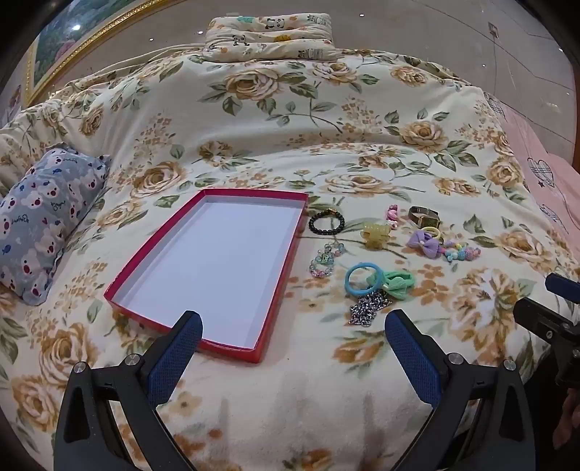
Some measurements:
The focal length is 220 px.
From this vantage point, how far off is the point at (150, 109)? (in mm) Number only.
483
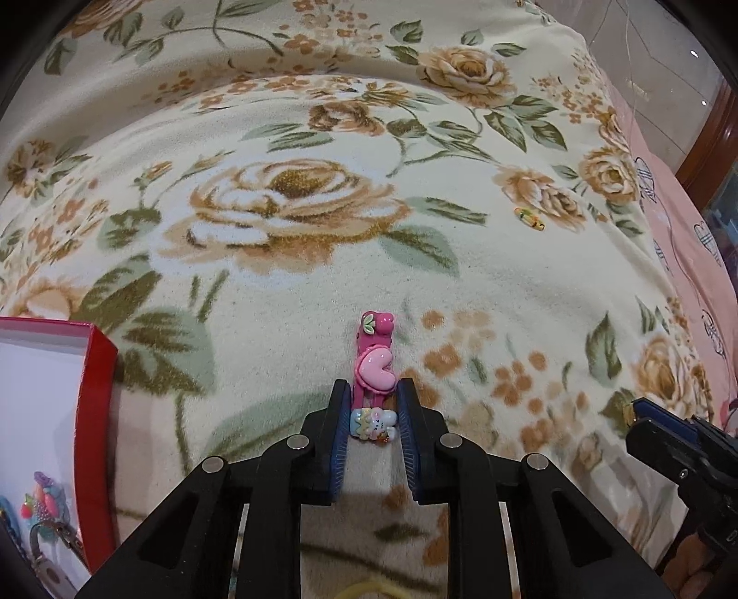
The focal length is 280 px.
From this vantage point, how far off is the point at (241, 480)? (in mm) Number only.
66
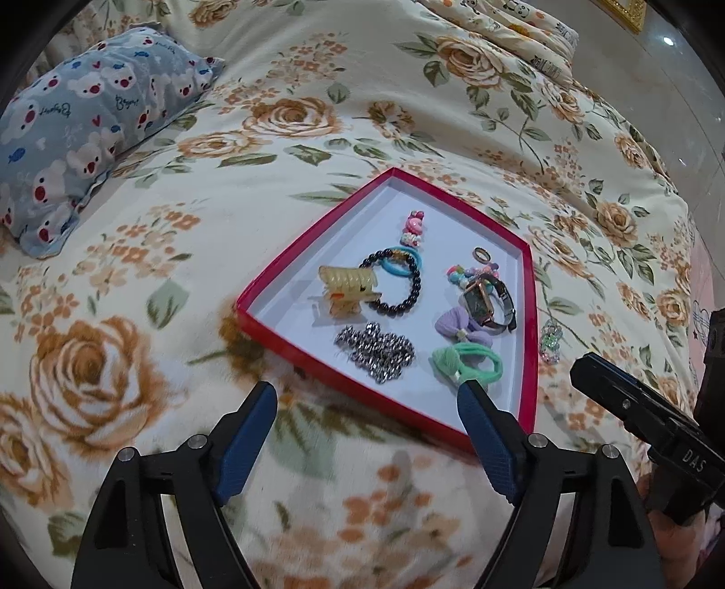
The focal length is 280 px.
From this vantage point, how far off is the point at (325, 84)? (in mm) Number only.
408
